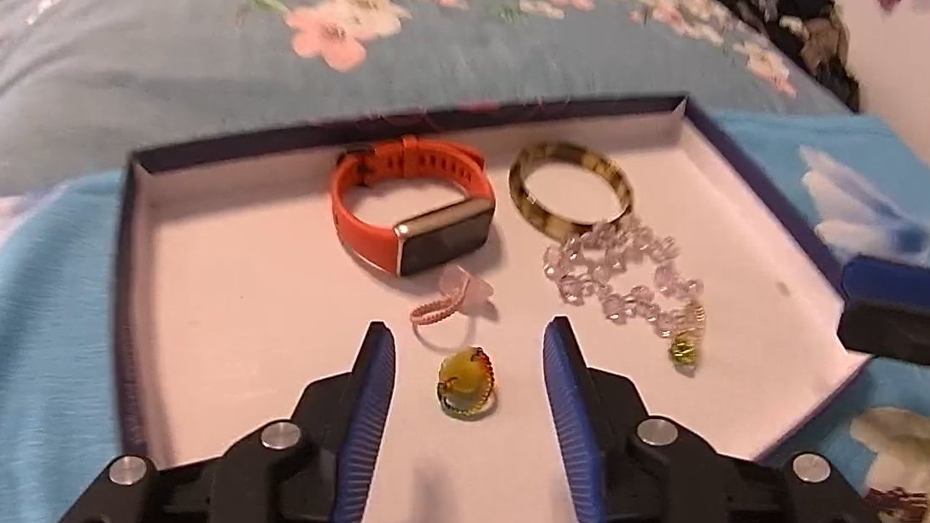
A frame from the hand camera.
Prompt: How wide is the orange watch, for grasping purposes? Report lengths in centimetres. Reply in plain English.
Response: Maybe 6.5 cm.

Prompt: the depth at the orange watch? Report lengths in centimetres. Reply in plain English.
Response: That's 18.8 cm.

Prompt: Estimate depth: the tray. Report lengths in centimetres. Reply in plain English.
Response: The camera is 17.6 cm from the tray.

